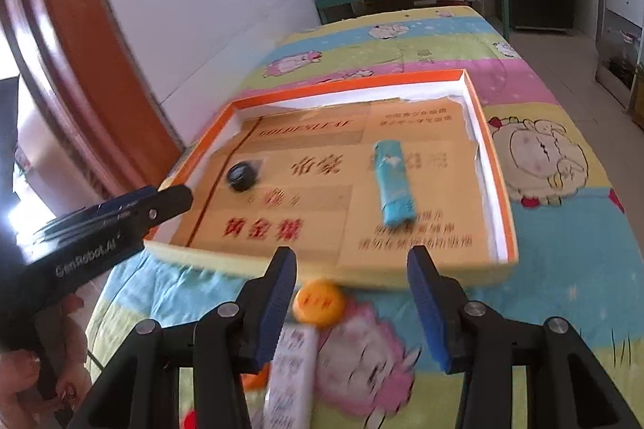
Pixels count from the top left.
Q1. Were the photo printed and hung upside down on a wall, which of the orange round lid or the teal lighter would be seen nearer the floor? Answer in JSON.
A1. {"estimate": "the teal lighter"}

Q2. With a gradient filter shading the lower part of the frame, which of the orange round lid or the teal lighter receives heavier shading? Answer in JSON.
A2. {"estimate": "the orange round lid"}

